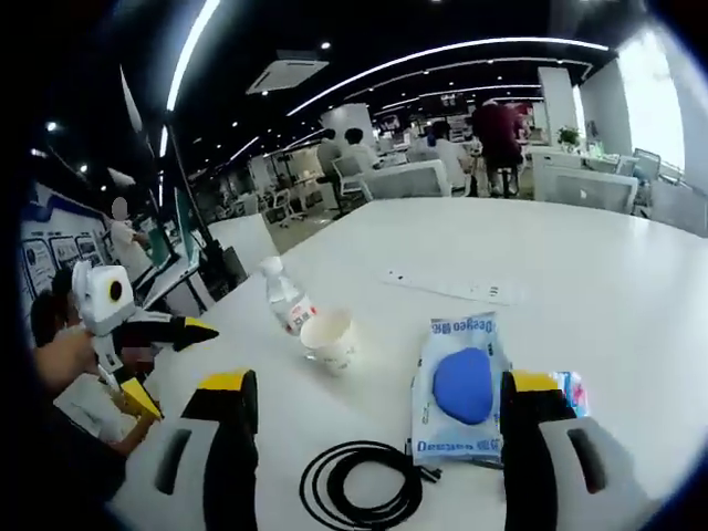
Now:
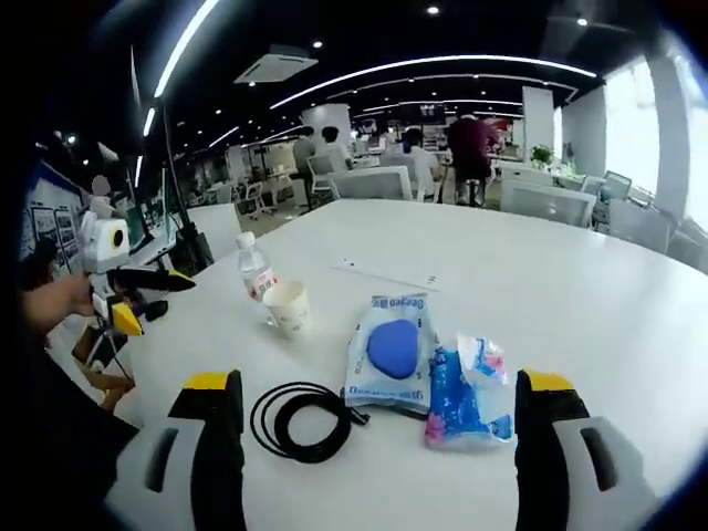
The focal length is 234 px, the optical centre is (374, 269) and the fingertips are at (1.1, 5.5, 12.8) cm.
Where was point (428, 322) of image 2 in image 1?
[501, 348]
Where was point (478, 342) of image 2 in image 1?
[562, 375]
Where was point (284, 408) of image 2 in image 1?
[338, 467]
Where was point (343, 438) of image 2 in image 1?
[416, 503]
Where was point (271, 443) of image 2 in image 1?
[327, 514]
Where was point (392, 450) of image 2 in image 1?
[471, 508]
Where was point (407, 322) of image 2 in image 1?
[476, 350]
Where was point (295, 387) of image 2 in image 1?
[352, 447]
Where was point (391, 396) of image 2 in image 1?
[467, 450]
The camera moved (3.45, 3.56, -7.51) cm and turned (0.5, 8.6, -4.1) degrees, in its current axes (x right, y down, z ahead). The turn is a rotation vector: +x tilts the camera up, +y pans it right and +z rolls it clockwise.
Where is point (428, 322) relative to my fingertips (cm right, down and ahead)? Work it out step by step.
In image 1: (501, 348)
Lens distortion: too large to triangulate
Depth ≈ 37.7 cm
Right of the camera ≈ 9.1 cm
Down from the camera ≈ 8.8 cm
Offset = (right, down, depth) − fingertips = (9.1, 8.8, 37.7) − (1.1, 5.5, 12.8) = (8.0, 3.3, 24.9) cm
Between the fingers? no
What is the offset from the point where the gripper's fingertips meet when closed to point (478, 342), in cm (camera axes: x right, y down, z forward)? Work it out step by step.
In image 1: (562, 375)
Lens distortion: too large to triangulate
Depth ≈ 27.4 cm
Right of the camera ≈ 13.6 cm
Down from the camera ≈ 9.5 cm
Offset = (right, down, depth) − fingertips = (13.6, 9.5, 27.4) − (1.1, 5.5, 12.8) = (12.5, 4.0, 14.6) cm
Between the fingers? no
